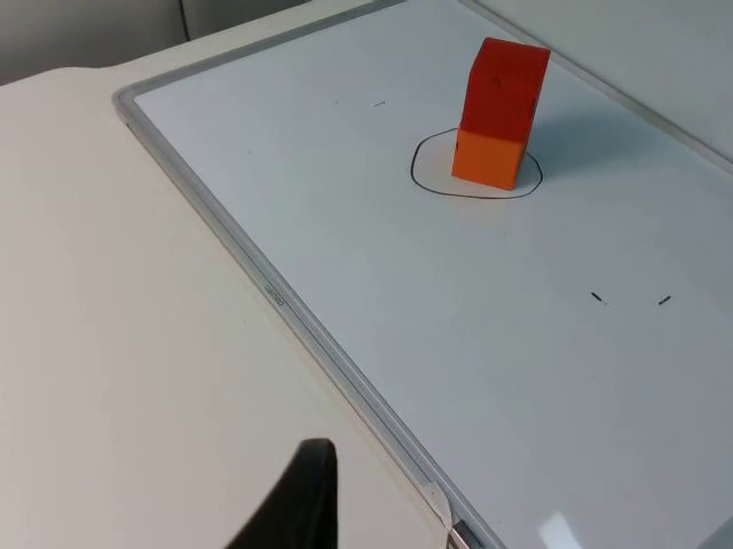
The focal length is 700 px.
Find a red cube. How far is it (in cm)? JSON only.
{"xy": [504, 89], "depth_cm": 50.0}
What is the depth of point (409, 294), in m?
0.497
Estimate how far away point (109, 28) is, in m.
0.737
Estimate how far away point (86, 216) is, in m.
0.552
